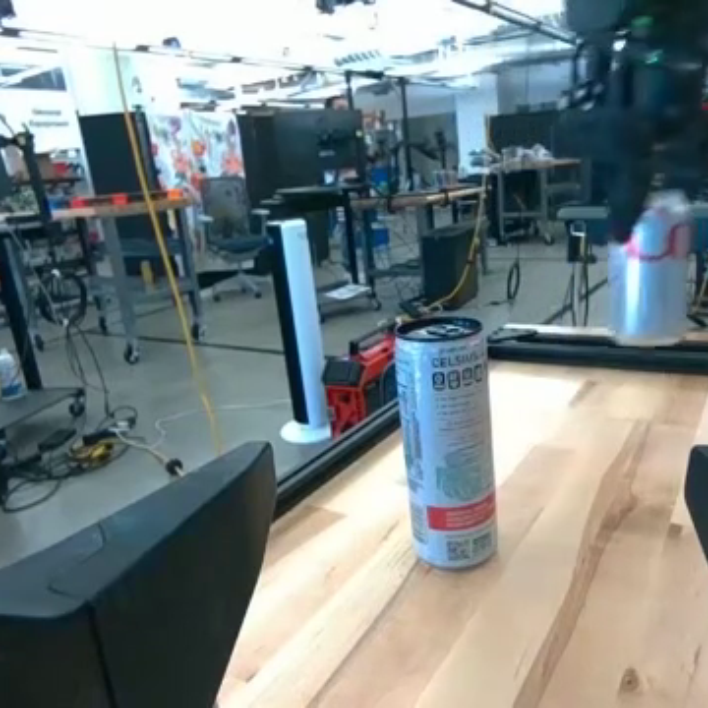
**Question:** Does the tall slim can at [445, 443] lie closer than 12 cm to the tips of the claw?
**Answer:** no

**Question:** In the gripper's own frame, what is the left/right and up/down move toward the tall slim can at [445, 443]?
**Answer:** 0.2 cm to the right and 12.5 cm down

